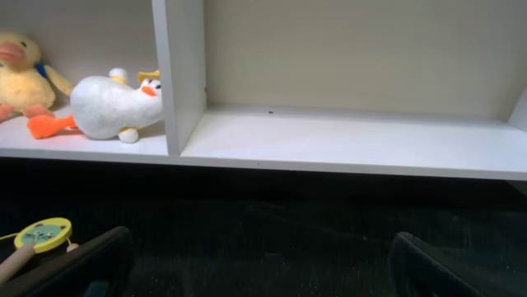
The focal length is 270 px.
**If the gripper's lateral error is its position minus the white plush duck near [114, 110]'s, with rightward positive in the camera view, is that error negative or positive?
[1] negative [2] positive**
2

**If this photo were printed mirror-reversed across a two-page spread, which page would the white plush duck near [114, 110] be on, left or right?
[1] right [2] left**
1

